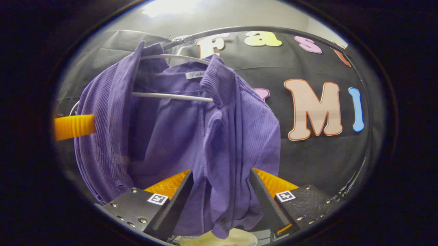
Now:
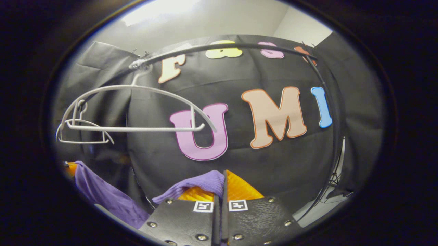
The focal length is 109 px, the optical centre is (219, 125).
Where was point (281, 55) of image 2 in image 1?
[319, 50]
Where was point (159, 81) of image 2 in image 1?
hidden
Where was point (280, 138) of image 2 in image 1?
[317, 133]
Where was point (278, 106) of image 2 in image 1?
[319, 99]
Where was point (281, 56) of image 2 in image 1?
[319, 52]
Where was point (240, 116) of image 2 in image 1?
[280, 104]
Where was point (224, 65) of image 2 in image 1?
[265, 52]
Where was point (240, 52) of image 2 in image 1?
[279, 42]
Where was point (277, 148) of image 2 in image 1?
[311, 144]
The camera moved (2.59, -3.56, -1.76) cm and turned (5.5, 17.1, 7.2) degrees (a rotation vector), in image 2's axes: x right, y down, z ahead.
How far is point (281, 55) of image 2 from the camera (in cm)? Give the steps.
Match in image 1: (319, 50)
Lens distortion: too large to triangulate
Depth ≈ 53.8 cm
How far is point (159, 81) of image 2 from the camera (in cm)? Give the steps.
Match in image 1: hidden, so can't triangulate
Depth ≈ 56.7 cm
